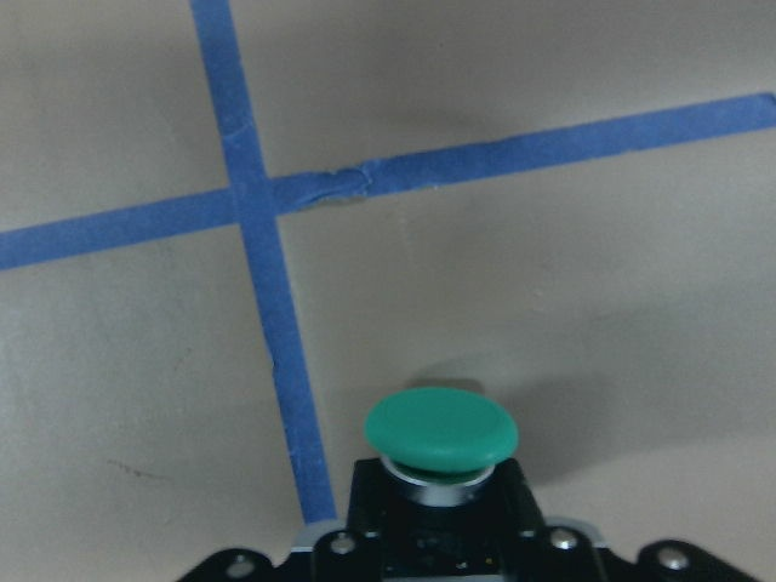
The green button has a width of 41 mm.
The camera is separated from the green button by 149 mm.
